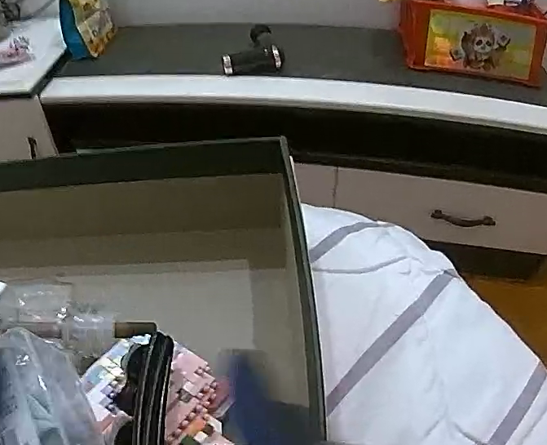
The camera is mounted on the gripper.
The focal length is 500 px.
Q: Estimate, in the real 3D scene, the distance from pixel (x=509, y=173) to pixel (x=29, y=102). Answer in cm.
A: 103.9 cm.
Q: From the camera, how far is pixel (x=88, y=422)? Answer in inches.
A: 5.5 in.
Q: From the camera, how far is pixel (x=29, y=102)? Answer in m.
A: 0.983 m.
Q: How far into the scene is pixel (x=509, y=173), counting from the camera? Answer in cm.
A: 97.7 cm.
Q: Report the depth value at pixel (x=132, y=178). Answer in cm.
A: 23.5 cm.
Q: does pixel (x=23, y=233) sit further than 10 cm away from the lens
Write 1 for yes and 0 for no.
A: 1
